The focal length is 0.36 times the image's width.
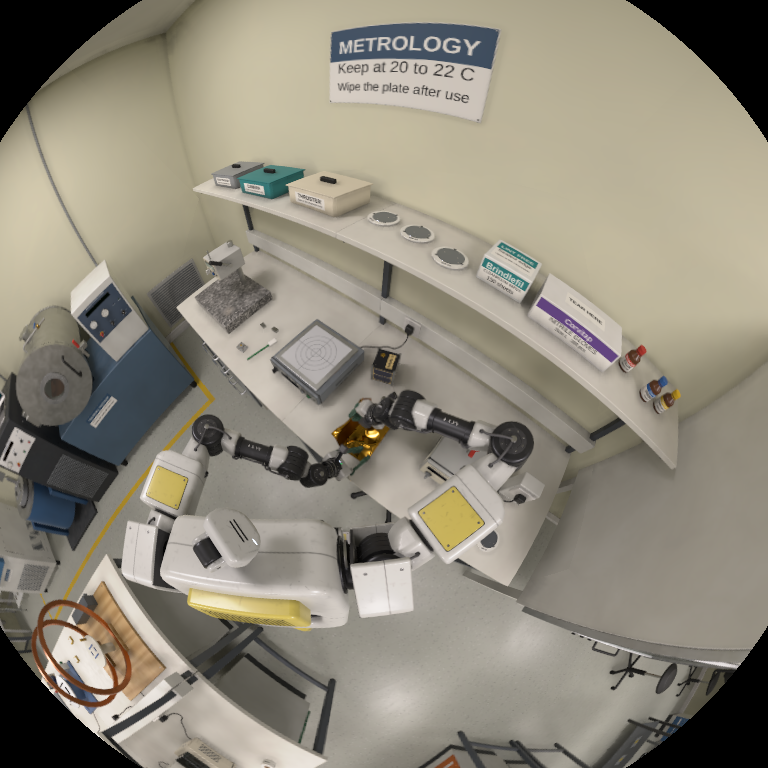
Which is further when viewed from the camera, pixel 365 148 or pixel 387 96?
pixel 365 148

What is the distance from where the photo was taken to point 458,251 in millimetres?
659

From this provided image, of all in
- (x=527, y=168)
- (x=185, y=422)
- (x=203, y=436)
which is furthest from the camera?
(x=185, y=422)

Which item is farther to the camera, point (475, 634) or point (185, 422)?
point (185, 422)

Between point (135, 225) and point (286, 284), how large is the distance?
5.111 ft

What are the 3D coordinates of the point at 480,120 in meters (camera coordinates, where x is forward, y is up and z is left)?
(0.433, 0.670, -0.245)

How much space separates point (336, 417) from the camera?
1099 millimetres

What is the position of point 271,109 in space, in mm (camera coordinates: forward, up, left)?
(676, 1182, 484)

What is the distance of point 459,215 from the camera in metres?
0.709

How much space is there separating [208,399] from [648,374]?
2687 millimetres

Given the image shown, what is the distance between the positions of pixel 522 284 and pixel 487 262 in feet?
0.316

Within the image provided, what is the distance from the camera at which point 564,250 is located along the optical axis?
57.3cm

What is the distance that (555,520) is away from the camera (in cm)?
151.7

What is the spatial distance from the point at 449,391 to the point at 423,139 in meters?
0.989

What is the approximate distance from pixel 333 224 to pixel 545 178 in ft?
1.983

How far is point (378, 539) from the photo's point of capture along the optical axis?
52.0 cm

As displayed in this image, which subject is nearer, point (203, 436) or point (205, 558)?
point (205, 558)

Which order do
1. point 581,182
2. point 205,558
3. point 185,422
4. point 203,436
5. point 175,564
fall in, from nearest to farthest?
point 205,558, point 175,564, point 581,182, point 203,436, point 185,422

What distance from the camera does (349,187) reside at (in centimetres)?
69.7

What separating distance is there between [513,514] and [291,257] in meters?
1.684

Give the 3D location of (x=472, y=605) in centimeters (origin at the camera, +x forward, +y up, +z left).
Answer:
(138.4, -152.9, -61.1)

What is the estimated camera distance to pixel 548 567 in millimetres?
811

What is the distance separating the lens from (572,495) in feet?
3.359
